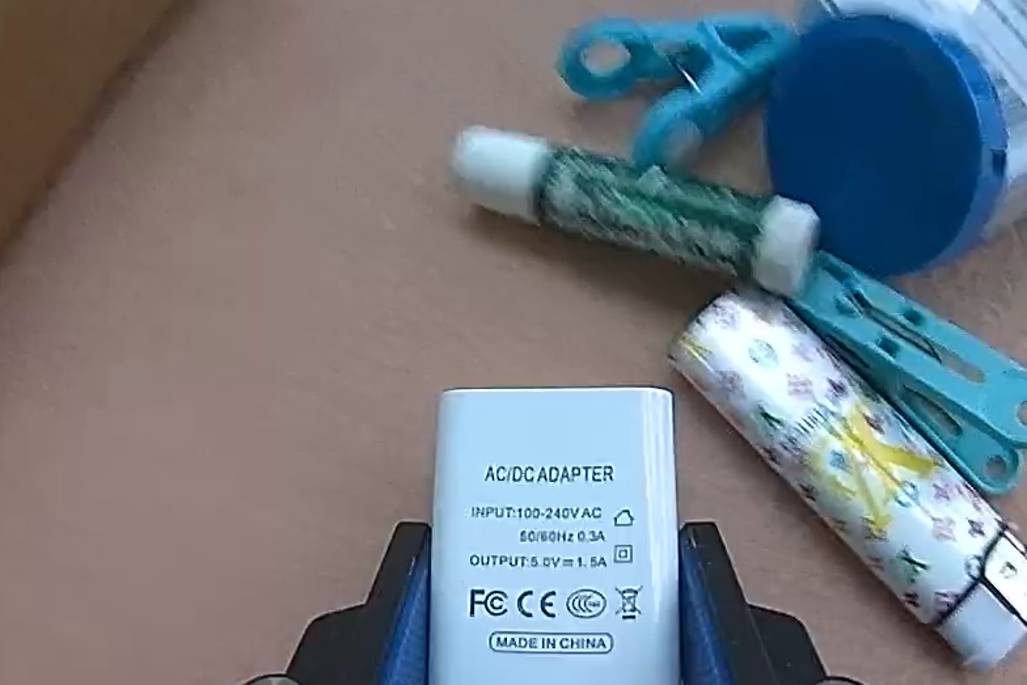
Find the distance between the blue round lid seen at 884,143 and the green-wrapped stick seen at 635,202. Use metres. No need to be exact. 0.05 m
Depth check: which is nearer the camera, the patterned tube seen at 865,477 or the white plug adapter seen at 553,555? the white plug adapter
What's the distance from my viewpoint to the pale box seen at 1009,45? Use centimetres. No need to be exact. 14 cm
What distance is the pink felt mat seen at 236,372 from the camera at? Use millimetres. 161 mm
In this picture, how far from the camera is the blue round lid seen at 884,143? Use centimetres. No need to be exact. 13 cm
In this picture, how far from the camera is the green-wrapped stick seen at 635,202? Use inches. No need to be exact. 6 in
